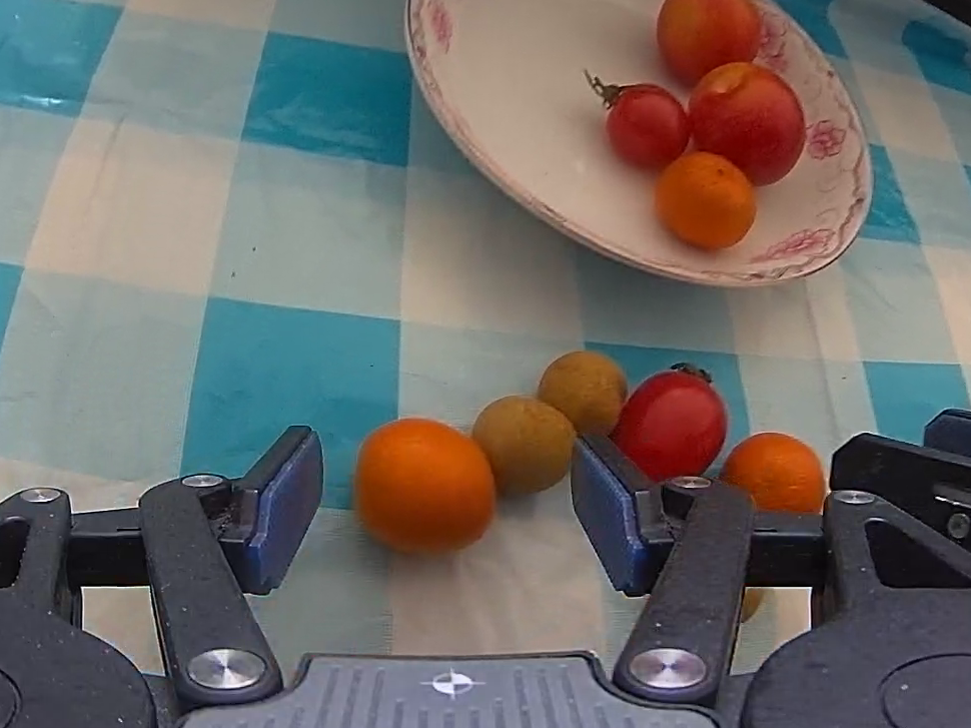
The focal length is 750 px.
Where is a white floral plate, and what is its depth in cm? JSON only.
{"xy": [534, 1], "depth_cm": 29.3}
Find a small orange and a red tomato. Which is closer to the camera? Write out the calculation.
Small orange: at (422, 481), depth ≈ 16.6 cm
Red tomato: at (673, 422), depth ≈ 19.3 cm
Compare the depths: 16.6 < 19.3
Closer to the camera: small orange
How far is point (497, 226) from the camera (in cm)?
24.4
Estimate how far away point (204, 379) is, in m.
0.194
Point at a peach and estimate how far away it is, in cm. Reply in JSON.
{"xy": [745, 114], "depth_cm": 24.0}
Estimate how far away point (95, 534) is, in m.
0.090
